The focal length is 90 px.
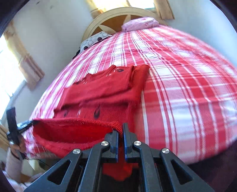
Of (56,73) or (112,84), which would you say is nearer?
(112,84)

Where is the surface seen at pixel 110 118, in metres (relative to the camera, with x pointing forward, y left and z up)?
(0.221, 0.022, -0.040)

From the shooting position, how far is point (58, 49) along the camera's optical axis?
1.598 metres

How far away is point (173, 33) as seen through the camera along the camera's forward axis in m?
0.560

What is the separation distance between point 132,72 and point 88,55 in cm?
84.6

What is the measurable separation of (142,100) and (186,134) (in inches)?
5.30

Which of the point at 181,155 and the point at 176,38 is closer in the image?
the point at 181,155

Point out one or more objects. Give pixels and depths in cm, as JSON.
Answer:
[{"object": "red knitted sweater", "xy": [103, 91], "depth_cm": 27.0}]

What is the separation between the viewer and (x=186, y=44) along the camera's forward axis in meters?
0.363

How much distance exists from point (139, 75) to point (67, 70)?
2.812 ft

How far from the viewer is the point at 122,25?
115.8 cm

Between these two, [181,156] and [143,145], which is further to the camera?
[181,156]

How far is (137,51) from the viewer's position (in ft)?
1.467

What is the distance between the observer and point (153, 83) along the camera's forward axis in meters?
0.242

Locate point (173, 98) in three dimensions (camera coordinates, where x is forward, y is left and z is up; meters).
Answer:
(0.192, -0.129, 0.009)

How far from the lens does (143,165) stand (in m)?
0.051

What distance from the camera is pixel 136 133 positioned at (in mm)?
185

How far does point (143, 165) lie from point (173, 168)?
2.3cm
